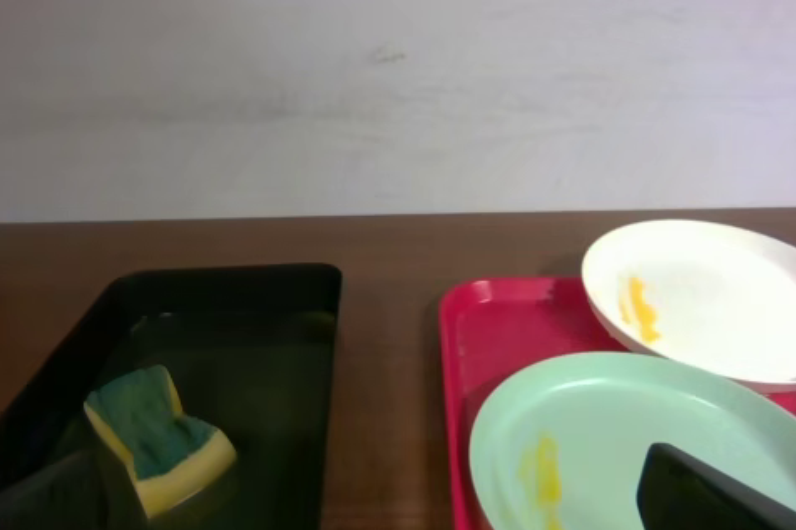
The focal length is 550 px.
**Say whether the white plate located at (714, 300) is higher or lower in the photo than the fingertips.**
In the photo, the white plate located at (714, 300) appears higher than the fingertips.

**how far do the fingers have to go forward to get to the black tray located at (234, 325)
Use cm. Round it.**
31 cm forward.

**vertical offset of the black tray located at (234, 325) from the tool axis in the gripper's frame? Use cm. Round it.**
The up/down move of the end effector in its own frame that lines it up with the black tray located at (234, 325) is 15 cm down.

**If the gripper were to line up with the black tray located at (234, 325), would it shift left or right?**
Left, no doubt.

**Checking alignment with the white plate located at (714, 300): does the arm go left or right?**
right

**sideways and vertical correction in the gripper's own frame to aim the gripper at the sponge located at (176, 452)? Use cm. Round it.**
The in-plane displacement from the gripper axis to the sponge located at (176, 452) amounts to 12 cm left and 16 cm down.

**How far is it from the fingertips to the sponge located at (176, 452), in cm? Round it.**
The fingertips are 26 cm from the sponge located at (176, 452).

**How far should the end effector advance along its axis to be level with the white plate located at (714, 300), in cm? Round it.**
Approx. 30 cm.

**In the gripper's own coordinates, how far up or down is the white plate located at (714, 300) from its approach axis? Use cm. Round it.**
The up/down offset of the white plate located at (714, 300) from the tool axis, in the tool frame, is 12 cm down.

